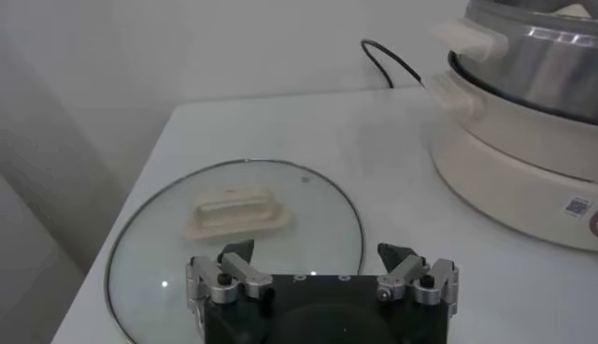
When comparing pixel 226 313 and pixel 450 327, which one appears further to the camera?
pixel 450 327

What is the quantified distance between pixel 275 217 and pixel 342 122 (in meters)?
0.282

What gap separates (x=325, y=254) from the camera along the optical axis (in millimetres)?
335

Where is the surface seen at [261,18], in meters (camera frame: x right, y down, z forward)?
(-0.072, -0.282, 0.556)

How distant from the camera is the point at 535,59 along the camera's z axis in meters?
0.268

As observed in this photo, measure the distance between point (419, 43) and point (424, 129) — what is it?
200mm

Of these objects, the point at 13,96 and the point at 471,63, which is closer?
the point at 471,63

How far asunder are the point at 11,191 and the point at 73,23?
0.330 meters

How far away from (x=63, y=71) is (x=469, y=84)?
0.687m

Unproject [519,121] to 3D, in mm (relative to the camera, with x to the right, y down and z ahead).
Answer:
(212, -50, 296)

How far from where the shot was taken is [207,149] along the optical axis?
0.506 meters

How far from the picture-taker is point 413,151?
0.483 m

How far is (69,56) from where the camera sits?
0.562 meters

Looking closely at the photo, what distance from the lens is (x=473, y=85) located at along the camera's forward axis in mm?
324

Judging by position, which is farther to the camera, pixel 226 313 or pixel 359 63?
pixel 359 63

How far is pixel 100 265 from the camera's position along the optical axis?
33.4 cm

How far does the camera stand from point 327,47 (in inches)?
23.58

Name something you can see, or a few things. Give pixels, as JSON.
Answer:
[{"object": "black cord", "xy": [405, 67]}]
